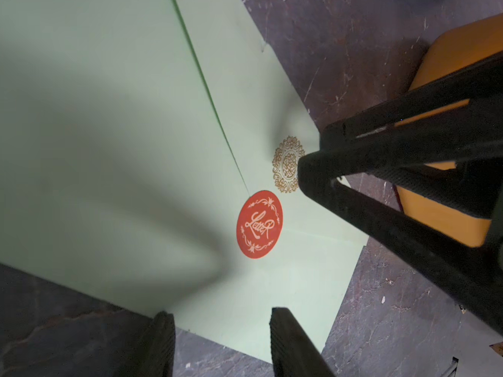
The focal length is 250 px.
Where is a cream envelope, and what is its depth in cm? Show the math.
Location: (44, 149)
Edges: (71, 287), (173, 5)
Apparent span = sqrt((173 - 71)^2 + (287 - 5)^2) = 300 px
Physical span ≈ 8.7 cm
Depth = focal length * physical span / apparent span = 250 * 8.7 / 300 = 7.2 cm
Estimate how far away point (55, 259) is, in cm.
7.1
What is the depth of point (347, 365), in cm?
20.2
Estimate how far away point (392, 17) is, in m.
0.17
